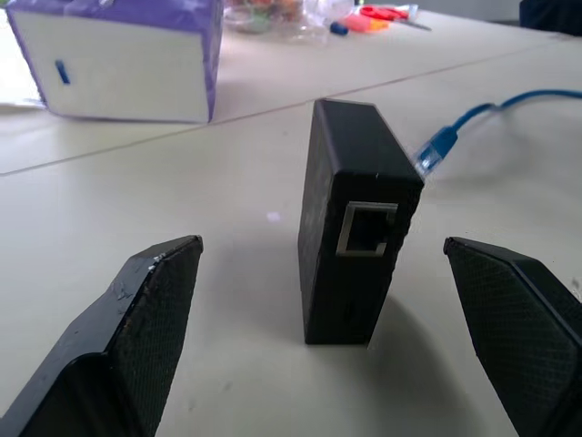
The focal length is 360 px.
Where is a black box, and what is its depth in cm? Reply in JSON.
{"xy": [362, 188], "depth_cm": 7.7}
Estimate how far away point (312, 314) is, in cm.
10.0
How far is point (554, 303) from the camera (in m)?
0.064
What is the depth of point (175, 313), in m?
0.079
